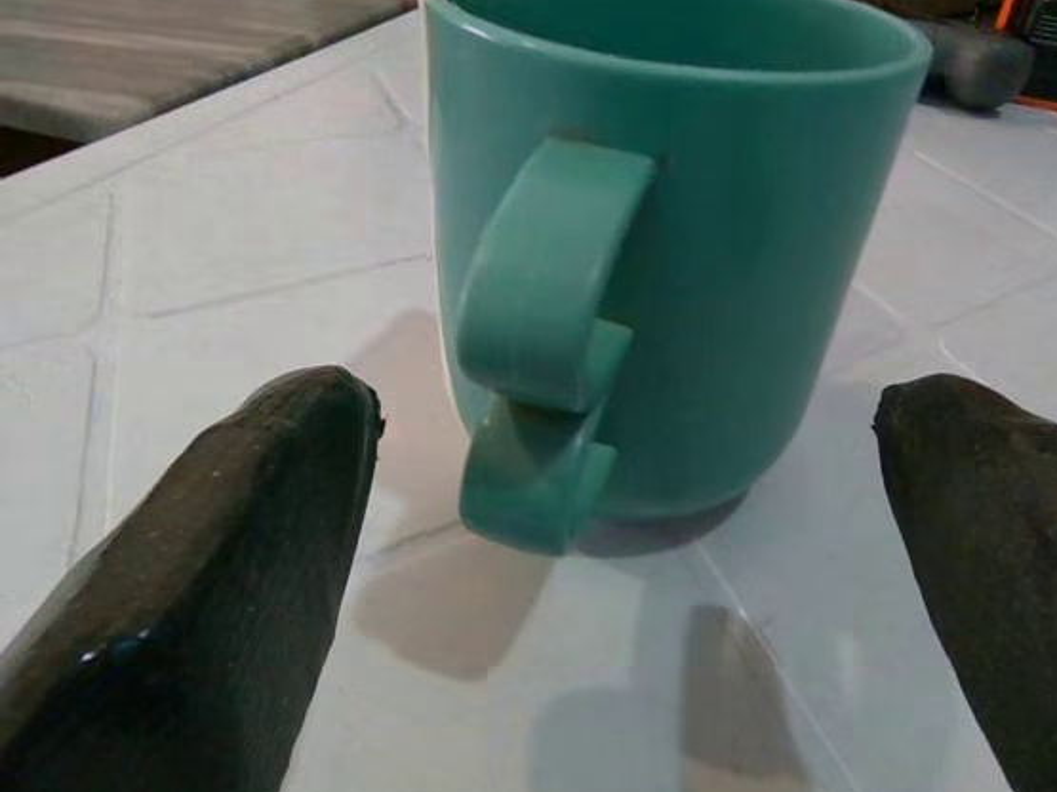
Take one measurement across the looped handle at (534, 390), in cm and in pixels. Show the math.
Actual size ≈ 5.2 cm
Opposite edges: (513, 543), (569, 141)
Apparent size = sqrt((569 - 513)^2 + (543 - 141)^2) = 406 px
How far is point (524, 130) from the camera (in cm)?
9.8
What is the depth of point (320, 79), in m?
0.37
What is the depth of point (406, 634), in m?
0.14
